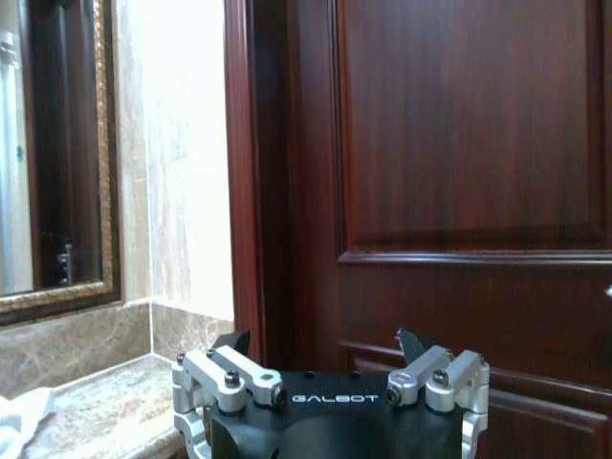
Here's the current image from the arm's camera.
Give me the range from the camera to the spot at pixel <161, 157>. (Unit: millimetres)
884 mm.

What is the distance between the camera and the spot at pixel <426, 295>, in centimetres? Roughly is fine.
55 cm.

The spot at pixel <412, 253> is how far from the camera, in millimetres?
563 mm.

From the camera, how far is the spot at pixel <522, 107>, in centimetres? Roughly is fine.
46 cm.

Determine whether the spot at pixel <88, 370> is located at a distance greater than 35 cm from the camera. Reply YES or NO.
YES.

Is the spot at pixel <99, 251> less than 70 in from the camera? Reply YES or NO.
YES.

